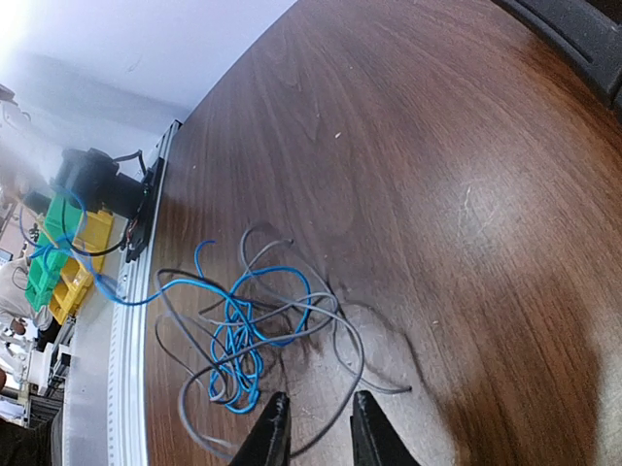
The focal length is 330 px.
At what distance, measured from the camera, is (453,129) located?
155mm

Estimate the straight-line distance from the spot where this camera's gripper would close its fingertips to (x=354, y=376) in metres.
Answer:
0.052

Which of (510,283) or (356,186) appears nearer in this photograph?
(510,283)

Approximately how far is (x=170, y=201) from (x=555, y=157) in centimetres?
42.0

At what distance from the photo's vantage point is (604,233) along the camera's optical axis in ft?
0.294

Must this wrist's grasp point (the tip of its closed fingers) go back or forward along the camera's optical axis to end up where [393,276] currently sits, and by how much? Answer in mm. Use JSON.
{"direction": "forward", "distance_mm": 56}

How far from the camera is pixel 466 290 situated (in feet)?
0.400

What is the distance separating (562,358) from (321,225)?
14.4 centimetres

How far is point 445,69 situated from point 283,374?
20.1 centimetres

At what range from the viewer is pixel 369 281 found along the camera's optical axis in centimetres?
15.6

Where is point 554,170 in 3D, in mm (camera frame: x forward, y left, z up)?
(111, -100, 25)

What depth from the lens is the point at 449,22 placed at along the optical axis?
0.186m

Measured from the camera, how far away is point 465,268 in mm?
126

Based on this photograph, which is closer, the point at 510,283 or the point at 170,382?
the point at 510,283

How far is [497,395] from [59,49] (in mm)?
750

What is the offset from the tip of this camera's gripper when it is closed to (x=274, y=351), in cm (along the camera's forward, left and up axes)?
(8.7, 2.5, -1.5)

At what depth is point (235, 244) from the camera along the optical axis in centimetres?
25.3

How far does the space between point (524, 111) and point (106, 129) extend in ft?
2.405

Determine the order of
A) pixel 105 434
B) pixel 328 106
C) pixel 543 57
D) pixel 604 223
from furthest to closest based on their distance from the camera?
pixel 105 434, pixel 328 106, pixel 543 57, pixel 604 223

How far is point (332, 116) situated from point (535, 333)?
0.193 m

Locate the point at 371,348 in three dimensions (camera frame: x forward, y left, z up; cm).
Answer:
(14.1, -2.5, -5.3)

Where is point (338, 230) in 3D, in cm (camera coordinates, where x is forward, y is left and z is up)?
(18.3, -1.3, 0.0)

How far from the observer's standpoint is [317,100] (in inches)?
10.01

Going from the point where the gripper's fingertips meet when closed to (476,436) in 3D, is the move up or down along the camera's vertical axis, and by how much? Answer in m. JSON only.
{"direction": "down", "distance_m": 0.021}

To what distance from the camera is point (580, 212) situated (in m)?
0.099

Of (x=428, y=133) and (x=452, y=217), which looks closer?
(x=452, y=217)

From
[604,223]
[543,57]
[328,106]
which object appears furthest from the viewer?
[328,106]
